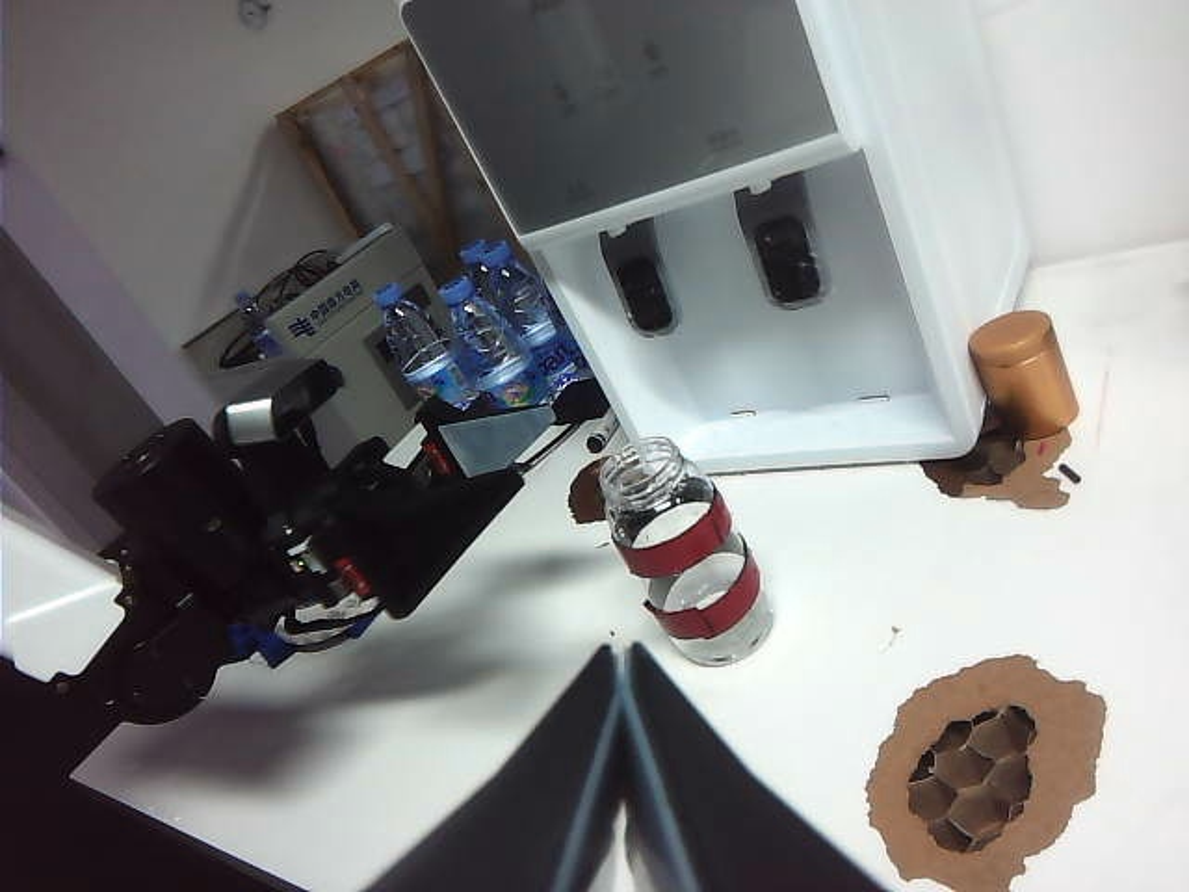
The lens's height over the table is 33.7 cm.
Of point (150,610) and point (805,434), point (805,434) is lower.
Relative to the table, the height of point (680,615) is 4.6 cm.
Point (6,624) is 21.1 cm above the table.
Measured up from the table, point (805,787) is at 0.0 cm.
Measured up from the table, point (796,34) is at 26.6 cm.
